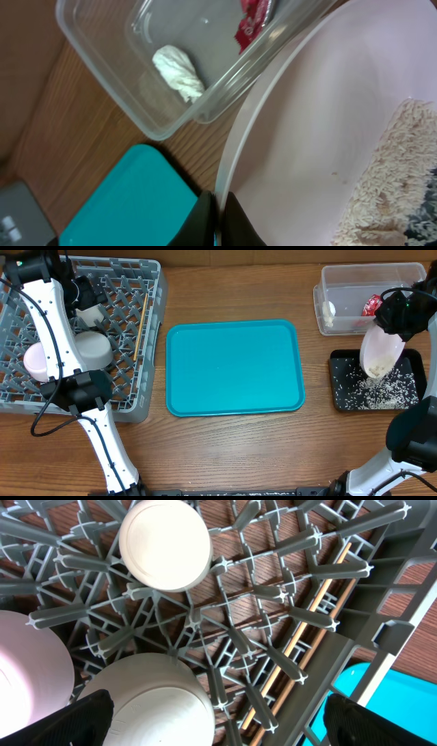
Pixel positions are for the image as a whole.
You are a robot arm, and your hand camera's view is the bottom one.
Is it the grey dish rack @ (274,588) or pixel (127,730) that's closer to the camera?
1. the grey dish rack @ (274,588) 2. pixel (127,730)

2.

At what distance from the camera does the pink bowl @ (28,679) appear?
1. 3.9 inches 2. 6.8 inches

2.

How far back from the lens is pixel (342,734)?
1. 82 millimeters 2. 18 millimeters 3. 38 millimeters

1.

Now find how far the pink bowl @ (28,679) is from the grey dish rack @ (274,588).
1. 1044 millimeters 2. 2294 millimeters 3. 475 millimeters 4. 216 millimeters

4.

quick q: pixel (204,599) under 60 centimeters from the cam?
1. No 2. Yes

2.

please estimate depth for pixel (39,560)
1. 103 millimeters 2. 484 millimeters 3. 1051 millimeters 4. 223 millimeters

4.

